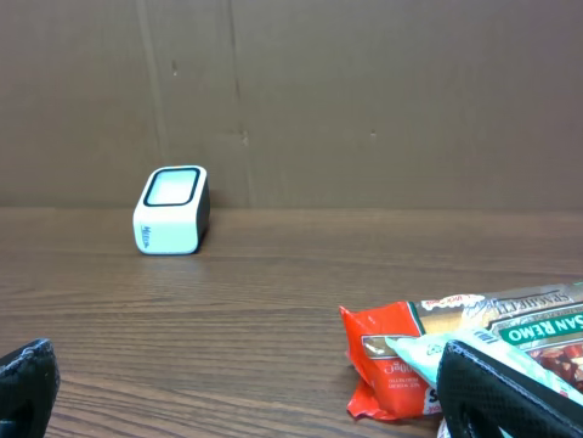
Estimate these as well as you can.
depth of the long packet near [569, 323]
about 288 mm

Where is the long packet near [569, 323] left-right relative to the gripper fingers, and how far?
right 238 mm

